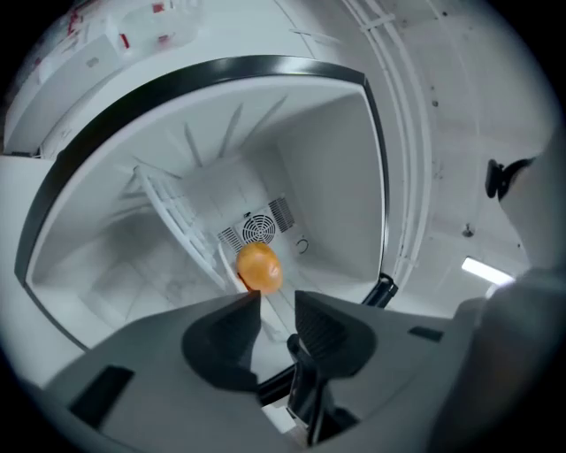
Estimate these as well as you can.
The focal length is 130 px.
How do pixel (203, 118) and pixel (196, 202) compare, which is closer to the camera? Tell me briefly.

Should be pixel (203, 118).

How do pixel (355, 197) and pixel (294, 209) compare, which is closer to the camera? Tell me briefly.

Should be pixel (355, 197).

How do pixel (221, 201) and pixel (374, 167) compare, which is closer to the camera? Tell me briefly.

Should be pixel (374, 167).

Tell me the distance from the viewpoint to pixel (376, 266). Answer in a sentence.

The depth is 24.4 centimetres.

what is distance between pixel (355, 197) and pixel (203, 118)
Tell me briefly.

Around 22.4 centimetres, point to point.

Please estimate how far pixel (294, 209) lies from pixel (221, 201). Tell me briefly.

17.9 centimetres

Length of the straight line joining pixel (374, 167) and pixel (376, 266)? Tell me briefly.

Estimated: 20.4 centimetres.

